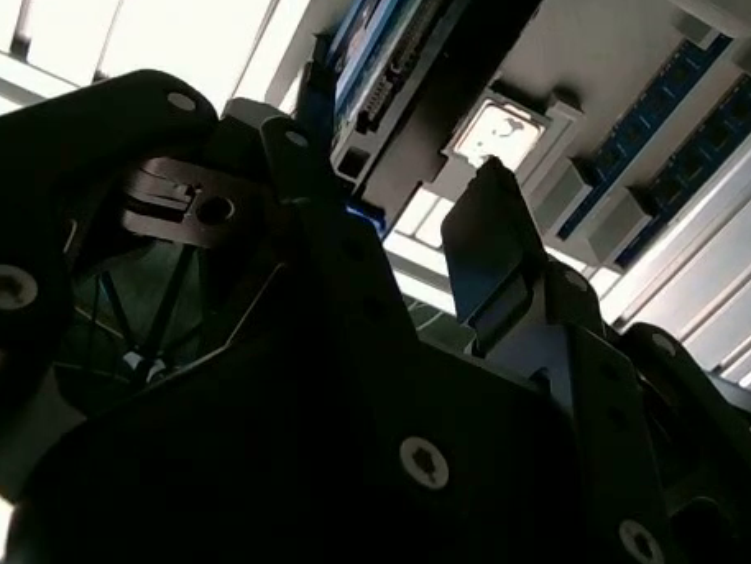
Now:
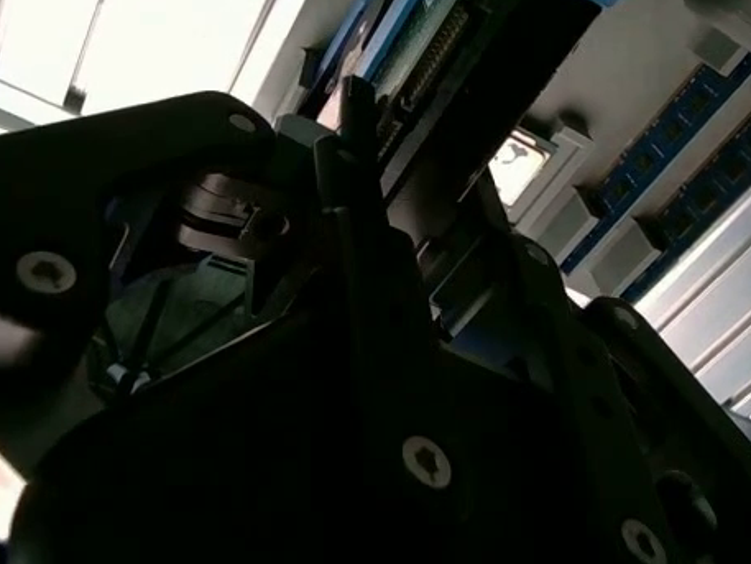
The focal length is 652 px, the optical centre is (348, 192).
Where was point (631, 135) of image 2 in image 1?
[620, 109]
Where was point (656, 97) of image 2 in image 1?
[642, 72]
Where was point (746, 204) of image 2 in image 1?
[732, 174]
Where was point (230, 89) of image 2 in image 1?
[241, 74]
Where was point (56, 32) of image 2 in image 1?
[84, 20]
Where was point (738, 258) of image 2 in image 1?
[727, 224]
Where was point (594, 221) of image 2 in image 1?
[587, 189]
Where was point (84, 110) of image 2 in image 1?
hidden
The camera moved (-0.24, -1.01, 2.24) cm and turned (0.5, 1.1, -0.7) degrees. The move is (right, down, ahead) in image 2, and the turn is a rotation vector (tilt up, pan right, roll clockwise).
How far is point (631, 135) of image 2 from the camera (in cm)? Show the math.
Same point in image 1: (620, 109)
Lens distortion: small
Corrected for the turn = (620, 109) rotated by (-0.5, -1.1, 0.7) degrees = (606, 119)
Parallax in x = 606 - 631 = -25 px
Pixels from centre = 606 - 348 = 258 px
Depth = (focal length * move right - pixels from centre * move ahead) / parallax = (652 * (-0.24) - 258 * 2.24) / (-25) = (-156.48 - 577.92) / (-25) = -734.4 / (-25) = 29.4 cm
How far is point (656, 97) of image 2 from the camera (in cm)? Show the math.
Same point in image 1: (642, 72)
Lens distortion: small
Corrected for the turn = (642, 72) rotated by (-0.5, -1.1, 0.7) degrees = (628, 82)
Parallax in x = 628 - 656 = -28 px
Pixels from centre = 628 - 348 = 280 px
Depth = (focal length * move right - pixels from centre * move ahead) / parallax = (652 * (-0.24) - 280 * 2.24) / (-28) = (-156.48 - 627.2) / (-28) = -783.68 / (-28) = 28.0 cm
